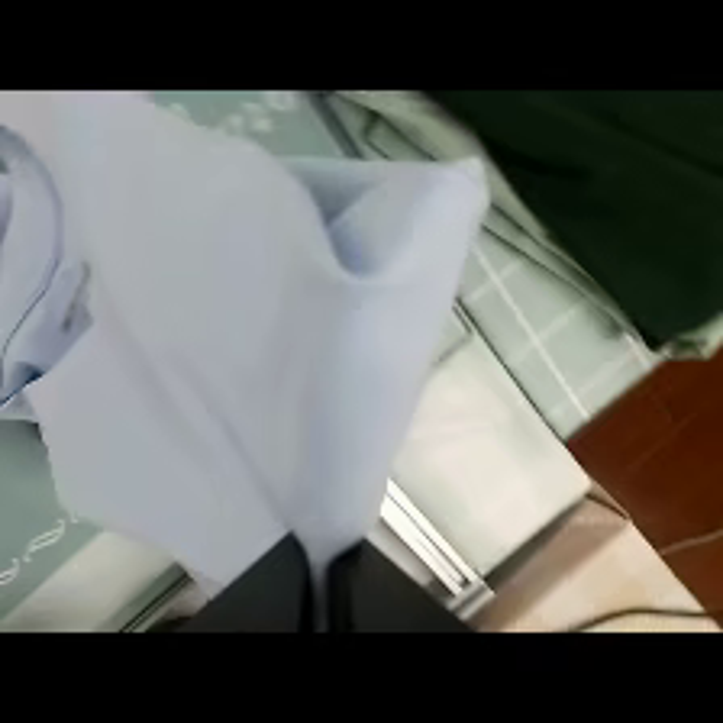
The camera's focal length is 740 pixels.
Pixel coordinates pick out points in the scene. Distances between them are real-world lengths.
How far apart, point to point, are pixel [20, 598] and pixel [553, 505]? roughly 35.7 centimeters
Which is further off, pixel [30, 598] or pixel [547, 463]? pixel [547, 463]
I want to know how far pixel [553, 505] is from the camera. roughly 52.4 centimeters
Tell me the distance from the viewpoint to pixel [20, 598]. roughly 44.6 centimeters
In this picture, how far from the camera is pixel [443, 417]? roughly 49.0 centimeters
